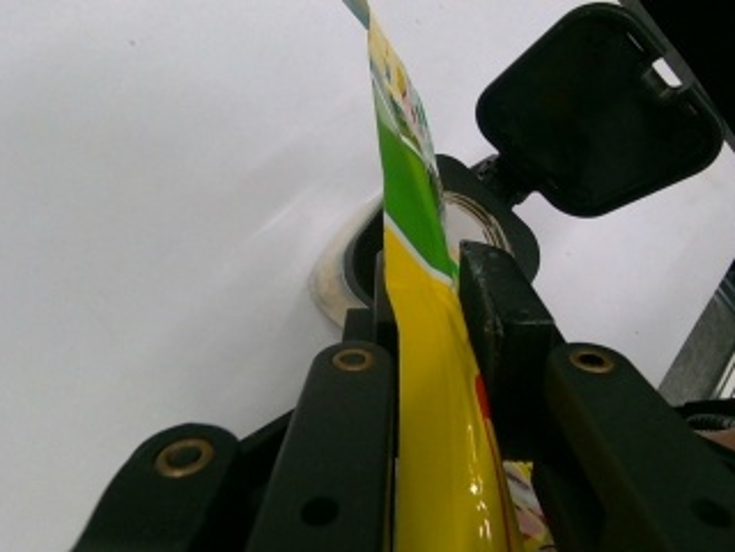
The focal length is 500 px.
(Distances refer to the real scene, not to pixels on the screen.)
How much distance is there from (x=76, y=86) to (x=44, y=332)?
11.8 cm

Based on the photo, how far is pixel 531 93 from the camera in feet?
0.611

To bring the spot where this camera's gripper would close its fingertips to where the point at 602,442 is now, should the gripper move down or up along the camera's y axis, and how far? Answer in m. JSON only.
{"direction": "down", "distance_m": 0.018}

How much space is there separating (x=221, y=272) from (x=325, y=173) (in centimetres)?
7.9

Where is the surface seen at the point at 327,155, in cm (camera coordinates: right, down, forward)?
(-2.2, -6.8, 28.3)

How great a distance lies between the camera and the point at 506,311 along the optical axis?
0.082 metres

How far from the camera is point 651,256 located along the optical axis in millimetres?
354

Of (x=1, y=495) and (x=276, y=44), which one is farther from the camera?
(x=276, y=44)

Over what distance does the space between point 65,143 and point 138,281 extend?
7.3 cm

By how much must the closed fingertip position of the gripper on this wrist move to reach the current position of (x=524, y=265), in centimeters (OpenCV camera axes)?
(5.5, -0.7, 10.8)

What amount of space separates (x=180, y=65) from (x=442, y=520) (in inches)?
10.39

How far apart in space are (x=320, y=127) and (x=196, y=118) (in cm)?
6.6

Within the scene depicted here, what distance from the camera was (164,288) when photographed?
24.6 cm

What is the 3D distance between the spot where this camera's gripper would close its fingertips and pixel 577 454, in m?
0.053

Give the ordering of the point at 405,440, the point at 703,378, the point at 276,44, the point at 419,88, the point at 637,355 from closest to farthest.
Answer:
the point at 405,440, the point at 276,44, the point at 419,88, the point at 637,355, the point at 703,378

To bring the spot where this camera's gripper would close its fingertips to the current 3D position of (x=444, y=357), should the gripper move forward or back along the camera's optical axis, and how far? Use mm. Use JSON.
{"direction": "back", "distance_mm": 25}

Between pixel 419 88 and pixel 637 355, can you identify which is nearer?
pixel 419 88

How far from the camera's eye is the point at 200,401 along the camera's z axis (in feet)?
0.805

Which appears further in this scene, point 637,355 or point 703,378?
point 703,378

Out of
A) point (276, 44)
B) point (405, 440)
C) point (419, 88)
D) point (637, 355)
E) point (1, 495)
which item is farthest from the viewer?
point (637, 355)

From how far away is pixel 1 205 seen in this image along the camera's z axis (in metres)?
0.228

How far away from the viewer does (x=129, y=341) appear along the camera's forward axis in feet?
0.782

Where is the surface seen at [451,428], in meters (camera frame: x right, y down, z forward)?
(0.013, 0.023, 0.076)

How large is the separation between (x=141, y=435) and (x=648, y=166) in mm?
245

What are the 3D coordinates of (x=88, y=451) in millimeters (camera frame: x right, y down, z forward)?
(-124, 79, 227)

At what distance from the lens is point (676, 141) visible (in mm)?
167

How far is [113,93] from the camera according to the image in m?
0.250
